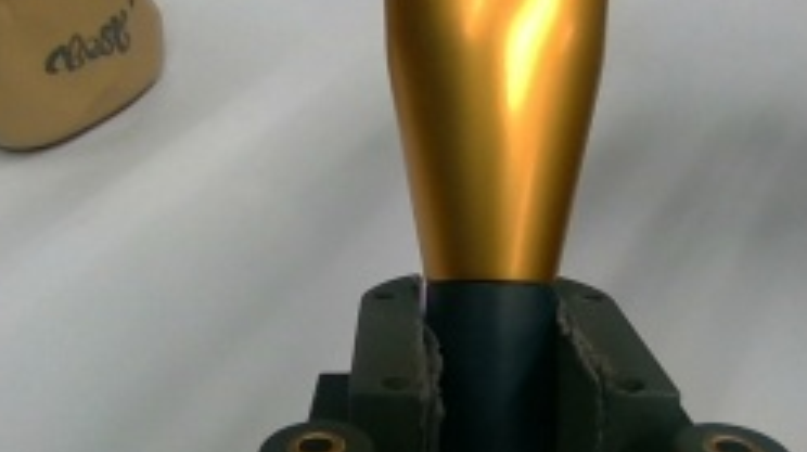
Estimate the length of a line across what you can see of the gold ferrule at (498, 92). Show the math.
Real size: about 2.3 cm
Endpoints: (395, 92), (593, 92)
Size in the image = 593 - 395 = 198 px
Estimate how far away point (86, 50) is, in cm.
23.2
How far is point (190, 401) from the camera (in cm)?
19.7
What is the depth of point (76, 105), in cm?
24.1
